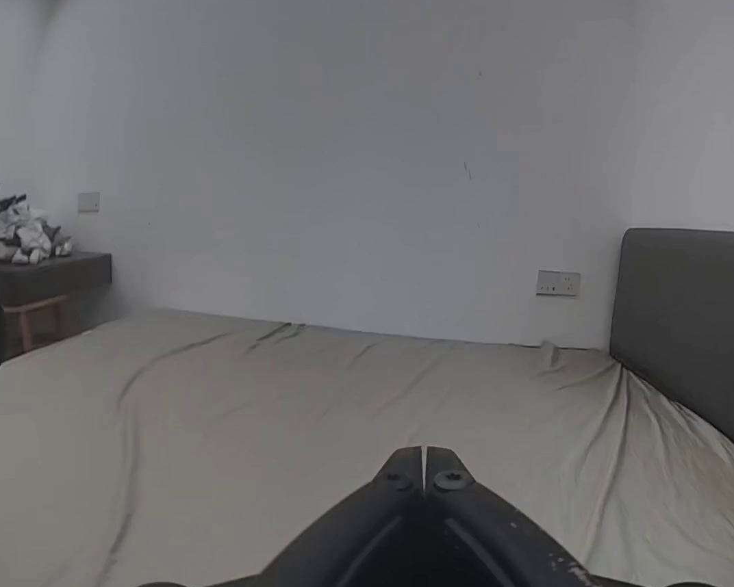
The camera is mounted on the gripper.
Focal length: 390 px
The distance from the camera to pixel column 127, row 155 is 1559 mm.
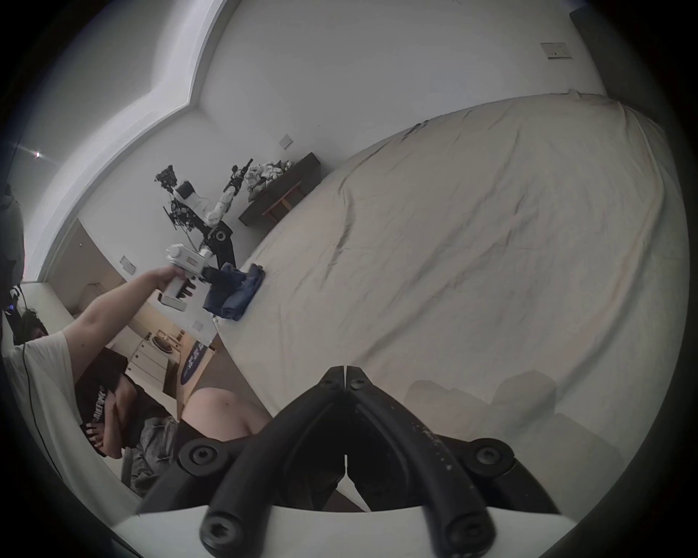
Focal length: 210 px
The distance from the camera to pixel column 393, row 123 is 1094 mm.
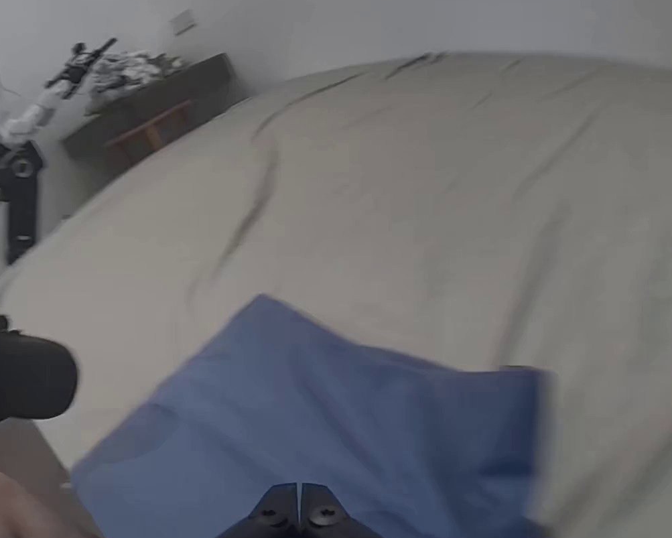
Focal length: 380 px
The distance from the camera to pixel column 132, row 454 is 228 mm.
